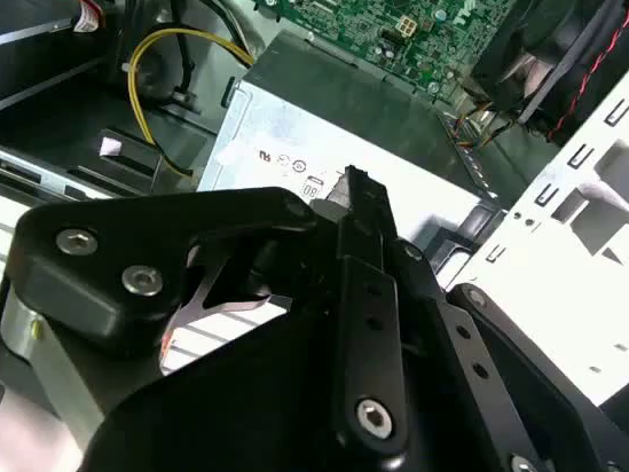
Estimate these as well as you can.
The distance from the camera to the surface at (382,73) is 33.7 centimeters.
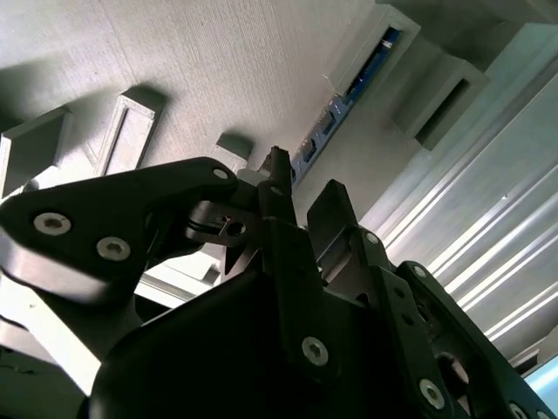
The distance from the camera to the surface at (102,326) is 6.7 centimeters.
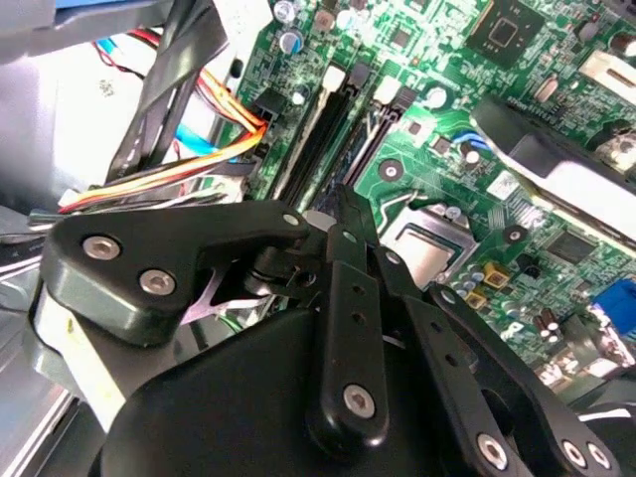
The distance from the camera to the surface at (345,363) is 7.1 centimeters.
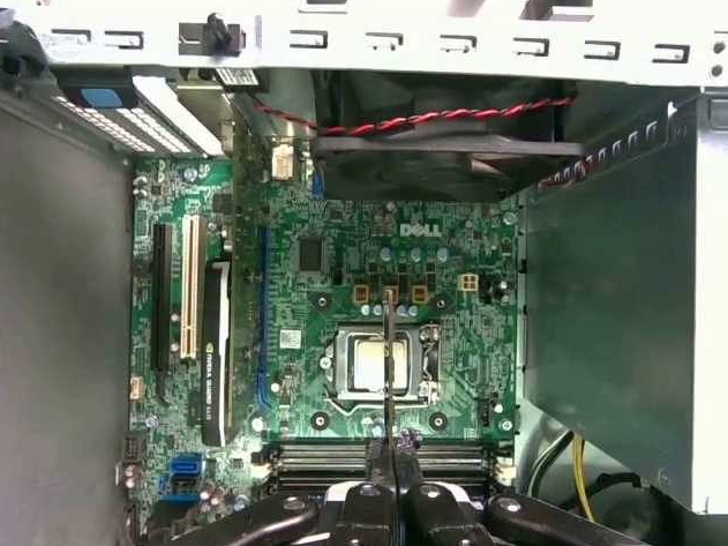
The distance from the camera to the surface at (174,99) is 19.4 centimeters.
